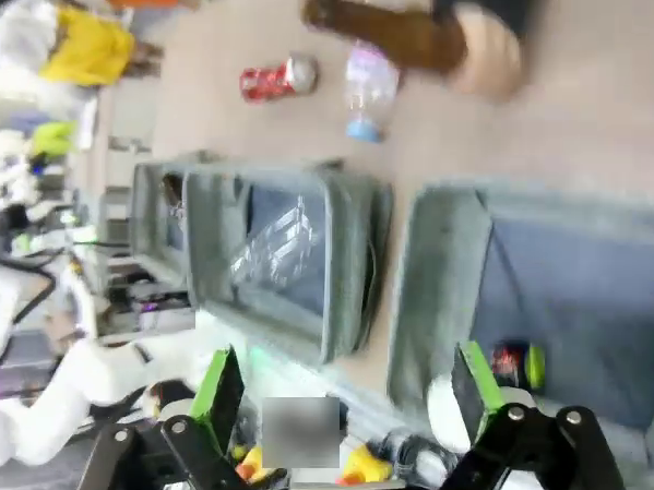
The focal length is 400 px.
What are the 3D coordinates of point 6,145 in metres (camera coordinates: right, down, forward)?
(-3.914, -1.214, 3.594)

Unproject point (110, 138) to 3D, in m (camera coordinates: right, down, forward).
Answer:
(-1.174, -0.580, 1.882)

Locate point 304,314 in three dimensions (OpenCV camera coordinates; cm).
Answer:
(-3.1, 9.4, 52.9)

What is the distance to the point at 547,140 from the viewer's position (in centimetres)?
30.4

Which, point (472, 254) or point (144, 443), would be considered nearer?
point (144, 443)

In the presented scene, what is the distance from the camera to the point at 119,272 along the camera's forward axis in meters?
2.107

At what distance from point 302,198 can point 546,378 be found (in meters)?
0.362

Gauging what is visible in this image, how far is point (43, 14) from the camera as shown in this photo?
1.524 m

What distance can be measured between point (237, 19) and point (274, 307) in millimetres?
520

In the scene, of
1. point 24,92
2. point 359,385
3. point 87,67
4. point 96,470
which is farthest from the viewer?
point 24,92

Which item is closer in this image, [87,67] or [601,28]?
[601,28]

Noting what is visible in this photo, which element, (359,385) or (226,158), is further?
(226,158)

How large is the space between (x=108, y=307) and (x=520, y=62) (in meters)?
2.452

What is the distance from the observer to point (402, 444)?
584 millimetres

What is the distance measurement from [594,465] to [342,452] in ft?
2.365

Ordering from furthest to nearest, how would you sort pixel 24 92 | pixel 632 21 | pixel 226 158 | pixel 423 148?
pixel 24 92, pixel 226 158, pixel 423 148, pixel 632 21

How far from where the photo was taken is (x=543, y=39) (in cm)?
29.3

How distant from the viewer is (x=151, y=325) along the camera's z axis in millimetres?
2262

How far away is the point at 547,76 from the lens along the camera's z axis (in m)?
0.296

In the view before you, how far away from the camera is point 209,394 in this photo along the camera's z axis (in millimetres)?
112

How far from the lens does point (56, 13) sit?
62.27 inches

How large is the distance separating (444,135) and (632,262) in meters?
0.218

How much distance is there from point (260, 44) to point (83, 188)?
2.141 meters
